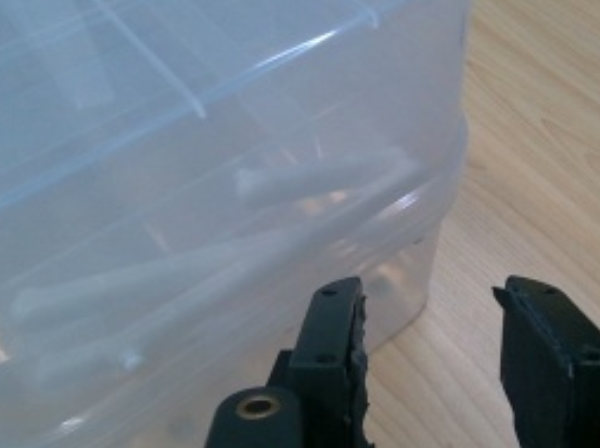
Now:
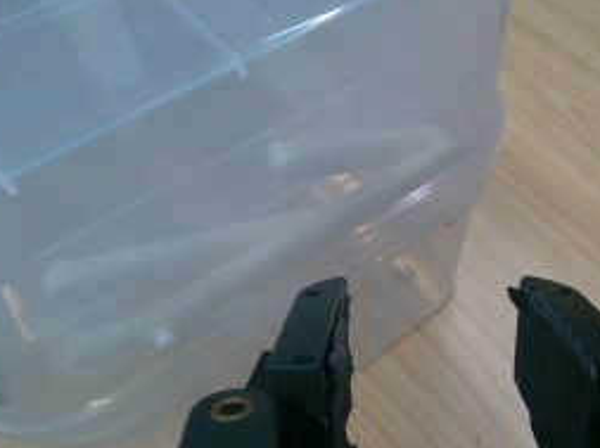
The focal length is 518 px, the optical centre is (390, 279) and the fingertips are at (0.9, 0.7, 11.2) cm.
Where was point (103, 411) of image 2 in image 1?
[75, 430]
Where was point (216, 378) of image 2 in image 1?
[191, 394]
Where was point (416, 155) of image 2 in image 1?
[381, 177]
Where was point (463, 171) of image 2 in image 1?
[429, 191]
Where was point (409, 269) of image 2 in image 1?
[380, 283]
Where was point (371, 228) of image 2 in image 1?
[339, 248]
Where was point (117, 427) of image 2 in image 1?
[90, 446]
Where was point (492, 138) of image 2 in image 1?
[456, 159]
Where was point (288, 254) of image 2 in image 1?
[256, 276]
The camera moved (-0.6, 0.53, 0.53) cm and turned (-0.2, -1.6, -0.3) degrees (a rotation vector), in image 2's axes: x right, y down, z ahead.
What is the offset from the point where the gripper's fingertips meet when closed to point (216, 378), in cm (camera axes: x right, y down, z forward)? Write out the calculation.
In image 1: (191, 394)
Lens distortion: small, but the shift is too small to rely on once the turn is undone
Depth by eye ≈ 15.3 cm
Right of the camera = (x - centre x) * depth / focal length = (216 - 390) * 15.3 / 518 = -5.1 cm
Down from the camera = (y - centre y) * depth / focal length = (378 - 279) * 15.3 / 518 = 2.9 cm
From the fingertips = (right, down, depth) - fingertips = (-5.1, 2.9, 15.3) - (0.9, 0.7, 11.2) = (-6.0, 2.2, 4.1) cm
If I closed now, would that point be between the fingertips? no
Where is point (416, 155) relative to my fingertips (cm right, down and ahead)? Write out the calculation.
In image 1: (381, 177)
Lens distortion: small
Without the rotation = (381, 177) rotated by (0.2, 1.6, 0.3) degrees = (396, 175)
Disparity in x = 396 - 416 = -20 px
Pixels from centre = 396 - 390 = 6 px
Depth = (focal length * move right - pixels from centre * move ahead) / disparity = (518 * (-0.6) - 6 * 0.53) / (-20) = (-310.8 - 3.18) / (-20) = -313.98 / (-20) = 15.7 cm
Right of the camera = (x - centre x) * depth / focal length = (416 - 390) * 15.7 / 518 = 0.8 cm
Down from the camera = (y - centre y) * depth / focal length = (155 - 279) * 15.7 / 518 = -3.8 cm
From the fingertips = (right, down, depth) - fingertips = (0.8, -3.8, 15.7) - (0.9, 0.7, 11.2) = (-0.1, -4.5, 4.5) cm
If I closed now, would that point be between the fingertips? no
